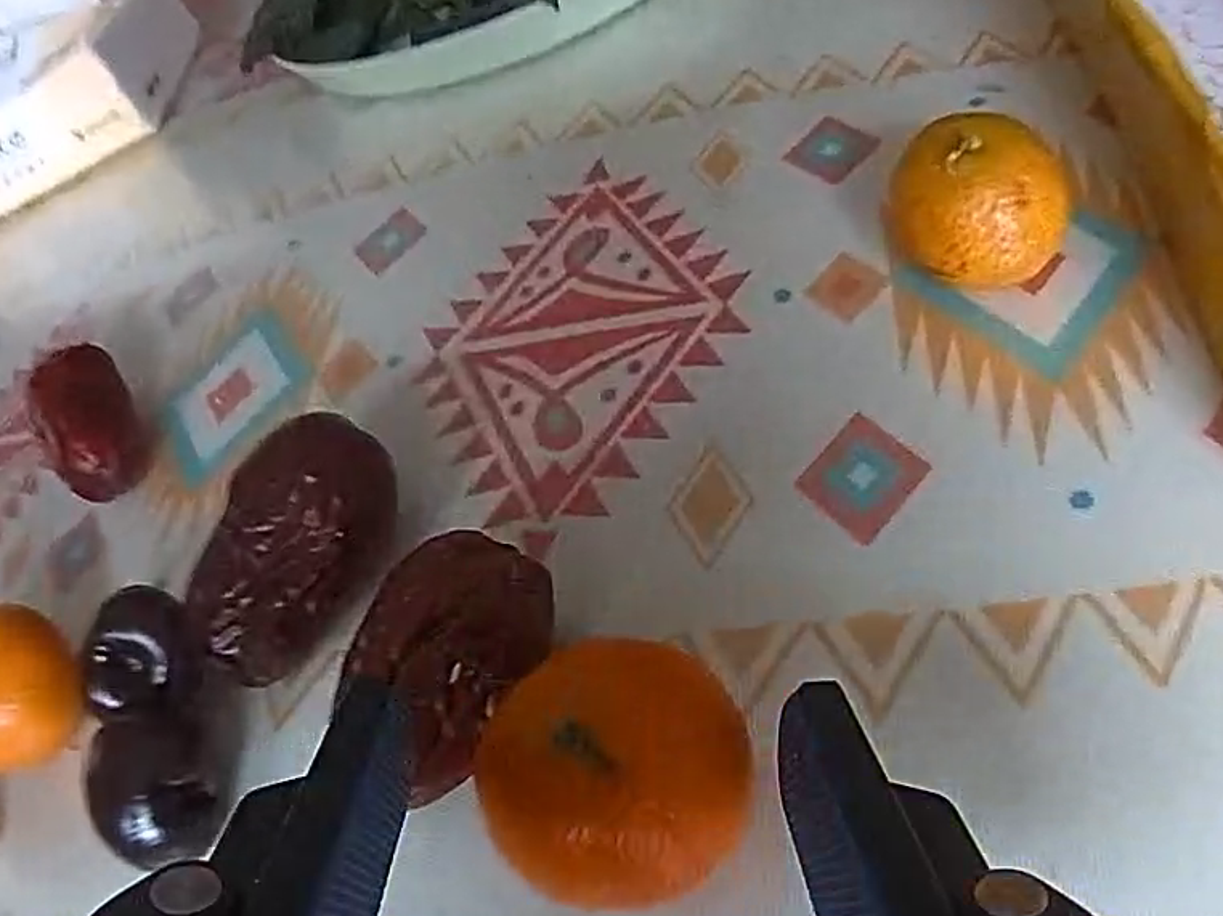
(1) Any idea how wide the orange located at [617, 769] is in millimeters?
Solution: 35 mm
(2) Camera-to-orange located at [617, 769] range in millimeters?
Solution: 112 mm
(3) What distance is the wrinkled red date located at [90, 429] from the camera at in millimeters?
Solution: 215 mm
